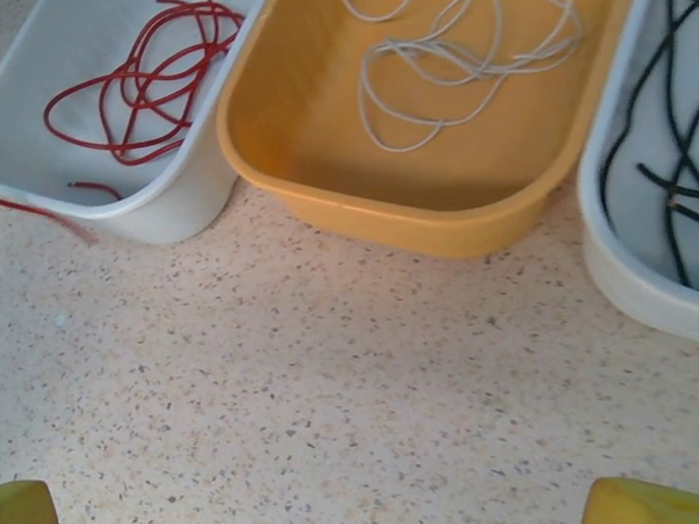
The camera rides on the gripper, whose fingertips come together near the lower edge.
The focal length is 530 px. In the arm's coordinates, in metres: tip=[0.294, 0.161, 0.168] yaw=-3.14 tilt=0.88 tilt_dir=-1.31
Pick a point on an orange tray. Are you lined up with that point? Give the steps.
Orange tray: at (463, 196)
Spot straight below the gripper: (422, 516)
Offset right in the picture ≈ 0.033 m
Offset up in the picture ≈ 0.152 m
Picture right, in the arm's axes = (cos(yaw), sin(yaw)) = (cos(-3.14), sin(-3.14)) = (-1.000, -0.002)
Picture up, in the arm's axes = (-sin(yaw), cos(yaw)) = (0.002, -1.000)
Move = offset right × picture right + offset up × picture up = 0.033 × (-1.000, -0.002) + 0.152 × (0.002, -1.000) = (-0.033, -0.152) m
Target = tip + move = (0.294, 0.161) + (-0.033, -0.152) = (0.261, 0.009) m
Length of the move = √((-0.033)² + (-0.152)²) = 0.156 m
Lined up (within 0.02 m)? 0.156 ≥ 0.02, so no
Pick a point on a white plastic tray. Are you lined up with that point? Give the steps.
White plastic tray: at (78, 34)
Spot straight below the gripper: (422, 516)
Offset right in the picture ≈ -0.197 m
Offset up in the picture ≈ 0.299 m
Picture right, in the arm's axes = (cos(yaw), sin(yaw)) = (cos(-3.14), sin(-3.14)) = (-1.000, -0.002)
Picture up, in the arm's axes = (-sin(yaw), cos(yaw)) = (0.002, -1.000)
Move = offset right × picture right + offset up × picture up = -0.197 × (-1.000, -0.002) + 0.299 × (0.002, -1.000) = (0.198, -0.299) m
Target = tip + move = (0.294, 0.161) + (0.198, -0.299) = (0.492, -0.138) m
Length of the move = √(0.198² + (-0.299)²) = 0.359 m
Lined up (within 0.02 m)? 0.359 ≥ 0.02, so no
